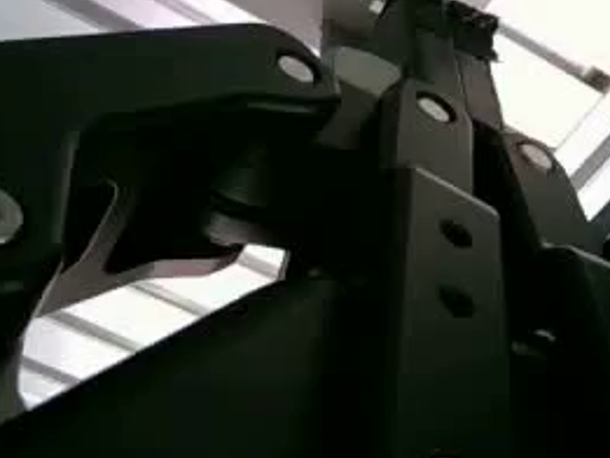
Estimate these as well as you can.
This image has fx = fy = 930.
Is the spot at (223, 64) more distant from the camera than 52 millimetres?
yep
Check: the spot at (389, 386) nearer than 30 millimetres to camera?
nope
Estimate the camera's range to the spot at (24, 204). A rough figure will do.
About 79 millimetres from the camera.
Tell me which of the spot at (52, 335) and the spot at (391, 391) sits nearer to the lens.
The spot at (391, 391) is in front.
